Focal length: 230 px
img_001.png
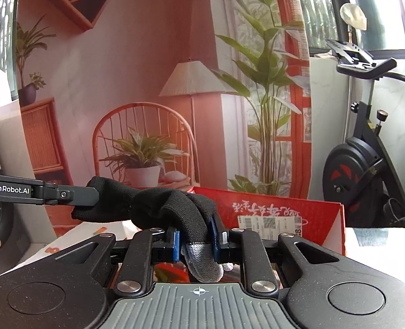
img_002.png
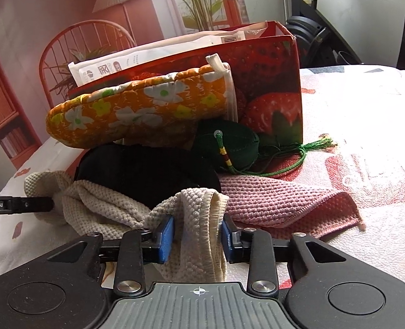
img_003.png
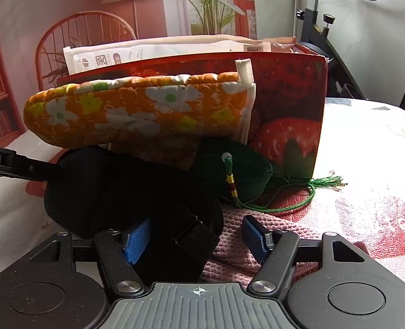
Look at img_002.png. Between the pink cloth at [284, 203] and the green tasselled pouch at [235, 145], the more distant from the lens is the green tasselled pouch.
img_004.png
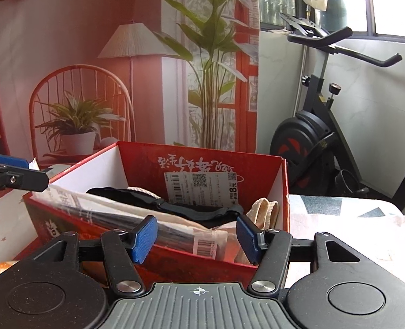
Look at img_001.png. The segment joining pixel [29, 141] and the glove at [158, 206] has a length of 1.026 m.
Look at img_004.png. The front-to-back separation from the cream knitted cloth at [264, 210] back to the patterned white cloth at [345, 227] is 0.135 m.
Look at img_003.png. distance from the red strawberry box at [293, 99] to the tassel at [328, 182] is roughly 0.106 m
